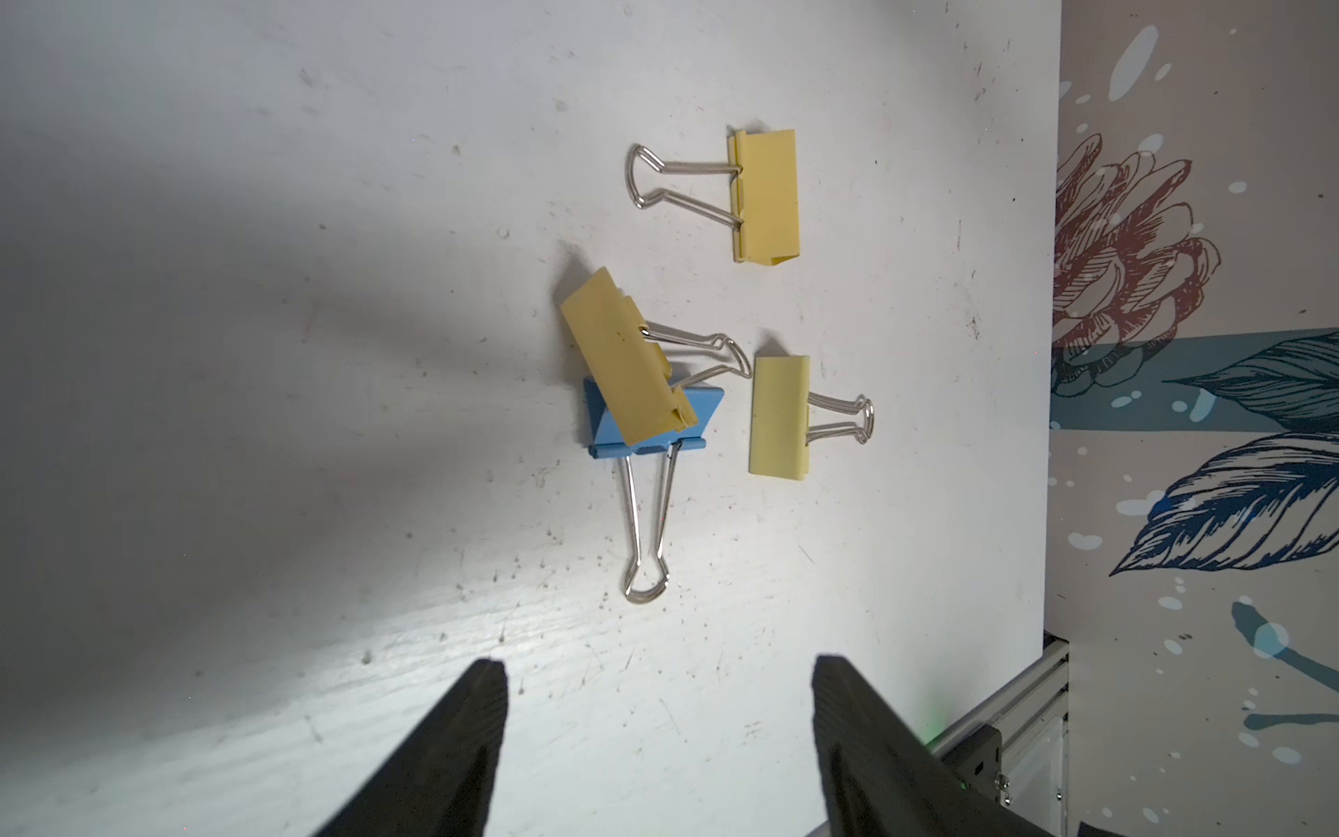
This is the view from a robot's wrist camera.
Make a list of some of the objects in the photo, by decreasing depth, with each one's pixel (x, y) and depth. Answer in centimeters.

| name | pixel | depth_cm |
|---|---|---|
| yellow binder clip | [781, 436] | 21.1 |
| yellow binder clip | [763, 217] | 20.5 |
| blue binder clip | [608, 442] | 16.4 |
| yellow binder clip | [632, 373] | 14.4 |

